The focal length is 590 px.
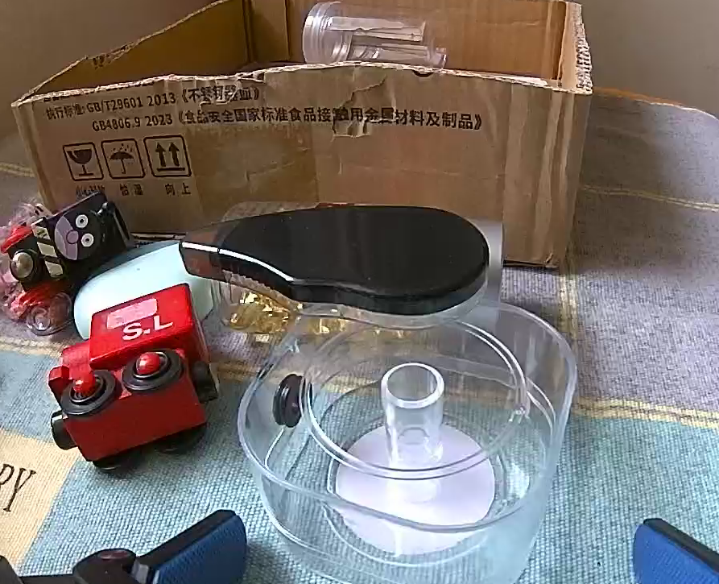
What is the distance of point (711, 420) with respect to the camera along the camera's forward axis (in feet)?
0.538

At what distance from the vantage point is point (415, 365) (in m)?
0.136

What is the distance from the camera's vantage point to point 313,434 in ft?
0.558

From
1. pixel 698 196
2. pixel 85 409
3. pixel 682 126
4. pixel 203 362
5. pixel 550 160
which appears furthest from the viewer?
pixel 682 126

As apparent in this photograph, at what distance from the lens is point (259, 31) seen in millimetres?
432

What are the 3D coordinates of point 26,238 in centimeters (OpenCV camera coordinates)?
(-12.9, -2.5, 20.5)

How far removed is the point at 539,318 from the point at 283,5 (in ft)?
1.112

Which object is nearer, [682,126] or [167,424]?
[167,424]

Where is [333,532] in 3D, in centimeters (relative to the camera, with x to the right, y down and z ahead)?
(-0.8, 6.1, 14.5)

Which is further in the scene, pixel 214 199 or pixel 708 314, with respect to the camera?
pixel 214 199

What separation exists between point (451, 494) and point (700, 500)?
0.072 metres

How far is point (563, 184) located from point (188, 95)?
0.468ft

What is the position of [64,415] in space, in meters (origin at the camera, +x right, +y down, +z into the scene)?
(-0.085, 0.032, 0.153)

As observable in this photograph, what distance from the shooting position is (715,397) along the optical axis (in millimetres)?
171

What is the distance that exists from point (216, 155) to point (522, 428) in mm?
155

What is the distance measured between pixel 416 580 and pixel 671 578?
62 millimetres

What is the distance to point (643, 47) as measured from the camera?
913mm

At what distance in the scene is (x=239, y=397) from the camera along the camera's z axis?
18.8 cm

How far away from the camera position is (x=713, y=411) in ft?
0.548

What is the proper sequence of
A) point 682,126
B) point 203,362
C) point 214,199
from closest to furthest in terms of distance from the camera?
point 203,362
point 214,199
point 682,126

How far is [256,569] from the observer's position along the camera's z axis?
13.9cm

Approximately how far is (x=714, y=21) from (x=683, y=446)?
0.997m

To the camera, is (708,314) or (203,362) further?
(708,314)
